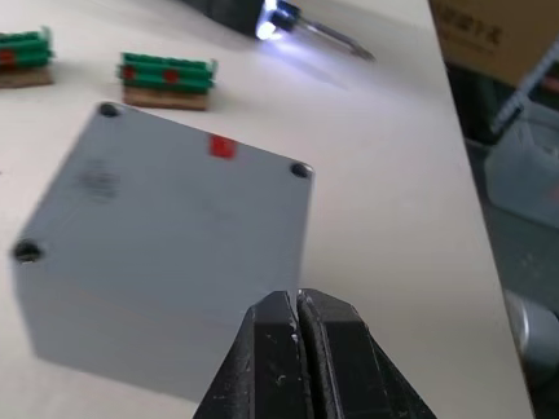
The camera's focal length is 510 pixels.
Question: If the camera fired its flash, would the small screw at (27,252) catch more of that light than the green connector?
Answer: yes

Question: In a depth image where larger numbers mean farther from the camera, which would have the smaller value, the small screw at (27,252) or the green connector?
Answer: the small screw

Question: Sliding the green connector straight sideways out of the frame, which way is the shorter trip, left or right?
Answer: left

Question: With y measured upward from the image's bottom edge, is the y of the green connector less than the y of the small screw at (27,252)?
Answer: no

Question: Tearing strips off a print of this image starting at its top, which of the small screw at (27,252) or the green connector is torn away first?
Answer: the green connector

